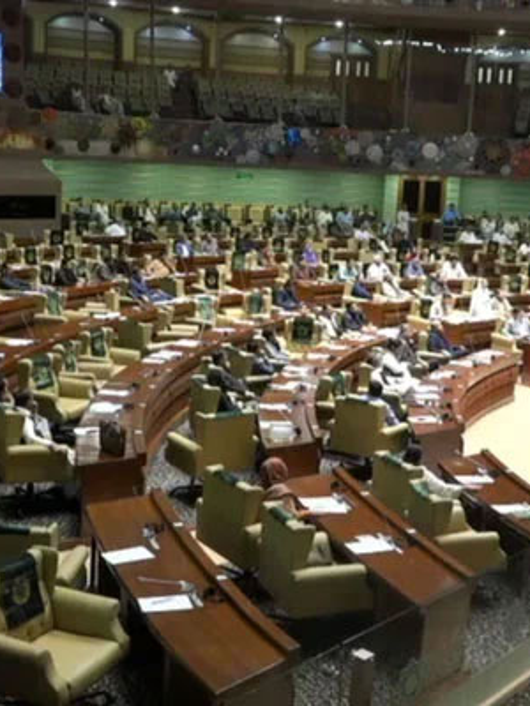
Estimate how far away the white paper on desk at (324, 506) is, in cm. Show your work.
Edges: (302, 506), (349, 504)
Physical span: about 35.3 cm
Span in pixels = sqrt((349 - 302)^2 + (506 - 504)^2) = 47 px
Focal length: about 1030 px
Distance from the camera = focal length * physical span / span in pixels = 1030 * 35.3 / 47 = 773.6 cm
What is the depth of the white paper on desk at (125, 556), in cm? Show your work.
Edges: (104, 560), (152, 551)
Physical span: about 30.1 cm
Span in pixels = sqrt((152 - 104)^2 + (560 - 551)^2) = 49 px
Distance from the camera = focal length * physical span / span in pixels = 1030 * 30.1 / 49 = 632.7 cm
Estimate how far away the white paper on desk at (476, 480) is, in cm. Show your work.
Edges: (456, 481), (493, 479)
Physical span: about 32.1 cm
Span in pixels = sqrt((493 - 456)^2 + (481 - 479)^2) = 37 px
Distance from the camera = focal length * physical span / span in pixels = 1030 * 32.1 / 37 = 893.6 cm
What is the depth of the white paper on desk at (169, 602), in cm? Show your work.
Edges: (138, 606), (192, 601)
Physical span: about 30.4 cm
Span in pixels = sqrt((192 - 138)^2 + (606 - 601)^2) = 54 px
Distance from the camera = focal length * physical span / span in pixels = 1030 * 30.4 / 54 = 579.9 cm
